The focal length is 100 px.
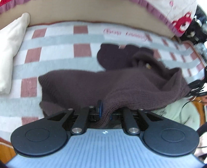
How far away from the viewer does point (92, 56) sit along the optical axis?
1.224 ft

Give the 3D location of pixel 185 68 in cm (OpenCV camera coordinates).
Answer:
(66.3, -10.8, 60.5)

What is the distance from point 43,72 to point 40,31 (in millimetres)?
244

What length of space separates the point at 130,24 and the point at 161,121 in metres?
0.593

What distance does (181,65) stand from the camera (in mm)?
600

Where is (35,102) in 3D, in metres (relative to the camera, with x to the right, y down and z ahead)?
(-0.226, 0.068, 0.245)

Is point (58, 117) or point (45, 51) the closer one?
point (58, 117)

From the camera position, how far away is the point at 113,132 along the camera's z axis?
2.48 inches

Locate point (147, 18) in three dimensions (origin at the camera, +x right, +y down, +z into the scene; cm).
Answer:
(25.7, -39.2, 46.4)

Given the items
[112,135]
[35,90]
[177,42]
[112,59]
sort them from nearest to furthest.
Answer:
[112,135] < [35,90] < [112,59] < [177,42]

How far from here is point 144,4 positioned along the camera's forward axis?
0.360 metres

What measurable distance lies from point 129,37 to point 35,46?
1.563 feet

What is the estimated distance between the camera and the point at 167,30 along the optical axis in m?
0.587

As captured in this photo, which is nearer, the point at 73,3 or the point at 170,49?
the point at 73,3

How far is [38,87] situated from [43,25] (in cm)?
32.4

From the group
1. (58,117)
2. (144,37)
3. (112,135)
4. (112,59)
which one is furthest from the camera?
(144,37)

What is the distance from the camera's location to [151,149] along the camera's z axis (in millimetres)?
44

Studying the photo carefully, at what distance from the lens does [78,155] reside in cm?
4.2

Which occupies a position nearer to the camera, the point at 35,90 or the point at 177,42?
the point at 35,90

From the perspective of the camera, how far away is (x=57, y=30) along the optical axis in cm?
38.0

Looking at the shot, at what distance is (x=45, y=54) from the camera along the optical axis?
1.044 feet

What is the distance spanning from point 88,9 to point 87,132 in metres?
0.488

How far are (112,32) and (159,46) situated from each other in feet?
1.161
